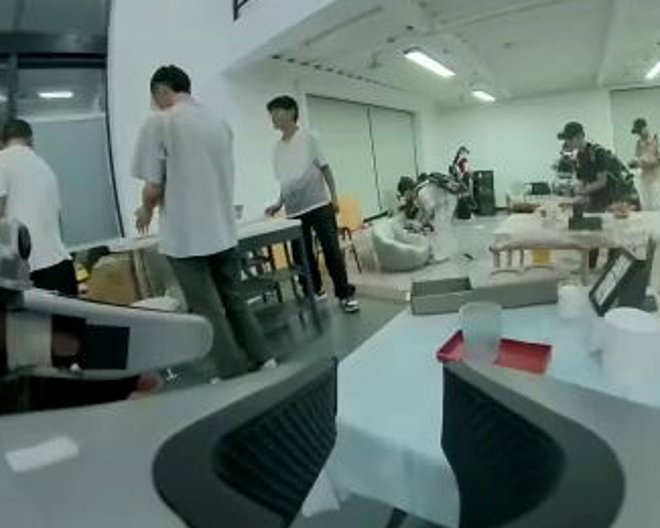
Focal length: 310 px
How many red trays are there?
Just one
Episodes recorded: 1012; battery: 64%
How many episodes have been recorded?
1012 episodes
Point (453, 358) or point (334, 98), farther from camera? Answer in a sentence.
Checking point (453, 358) against point (334, 98), the farther from the camera turns out to be point (334, 98).
From where the camera is, is point (279, 33) the more distant one compared to the tray at (508, 354)? True or false?
True.
In this picture, how far from the camera is point (230, 334), in feet? No need to be exact. Answer in a sentence.
From where the picture was taken, point (230, 334) is about 5ft away.
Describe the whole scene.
A bright indoor room with white walls holds several people working or standing around tables. In the foreground, a white table holds cups and a few other items, with dark gripper jaws at the bottom edge. Farther back, people in dark caps stand near another table, and someone bends over beside a pale rounded chair.
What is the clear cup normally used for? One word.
Drinking
